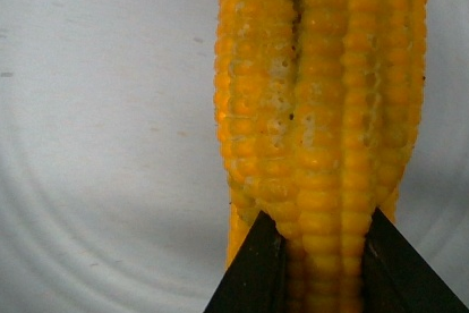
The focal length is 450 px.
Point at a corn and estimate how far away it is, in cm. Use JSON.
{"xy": [321, 44], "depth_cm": 8.3}
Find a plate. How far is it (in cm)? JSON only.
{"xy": [67, 195], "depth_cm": 14.6}
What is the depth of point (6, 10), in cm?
14.2
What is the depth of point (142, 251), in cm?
14.8
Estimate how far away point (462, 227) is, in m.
0.15
